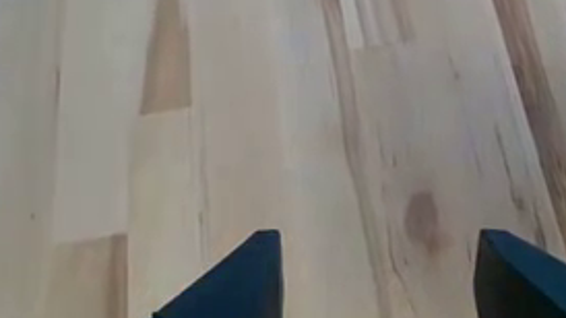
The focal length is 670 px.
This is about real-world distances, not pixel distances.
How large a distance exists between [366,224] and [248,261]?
0.256 metres

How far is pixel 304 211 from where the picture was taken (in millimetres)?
350

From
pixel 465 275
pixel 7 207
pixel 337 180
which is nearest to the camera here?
pixel 465 275

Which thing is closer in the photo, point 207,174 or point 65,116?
point 207,174

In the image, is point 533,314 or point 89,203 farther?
point 89,203

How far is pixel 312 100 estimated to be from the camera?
0.376 m

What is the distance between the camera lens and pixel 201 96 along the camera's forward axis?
0.391 metres

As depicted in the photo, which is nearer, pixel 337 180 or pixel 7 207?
pixel 337 180

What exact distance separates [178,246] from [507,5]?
0.751ft

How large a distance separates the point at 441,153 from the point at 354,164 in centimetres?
4.6

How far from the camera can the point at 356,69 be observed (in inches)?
14.92

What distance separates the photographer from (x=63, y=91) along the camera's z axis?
41.0cm

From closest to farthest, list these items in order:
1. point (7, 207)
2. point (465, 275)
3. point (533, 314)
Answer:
point (533, 314) → point (465, 275) → point (7, 207)

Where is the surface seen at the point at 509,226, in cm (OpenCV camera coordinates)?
(11.2, 3.3, 32.7)

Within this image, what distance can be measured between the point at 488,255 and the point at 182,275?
0.269 metres

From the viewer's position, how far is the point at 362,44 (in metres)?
0.385

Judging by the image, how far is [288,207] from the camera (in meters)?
0.353

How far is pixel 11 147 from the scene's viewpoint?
0.401m

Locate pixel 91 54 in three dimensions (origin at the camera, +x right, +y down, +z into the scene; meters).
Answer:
(-0.117, -0.065, 0.417)

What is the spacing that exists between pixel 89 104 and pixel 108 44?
4.2 cm

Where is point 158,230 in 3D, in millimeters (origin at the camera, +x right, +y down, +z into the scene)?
(-66, 37, 362)

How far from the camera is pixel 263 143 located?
37.1cm

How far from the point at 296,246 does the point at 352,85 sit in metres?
0.097
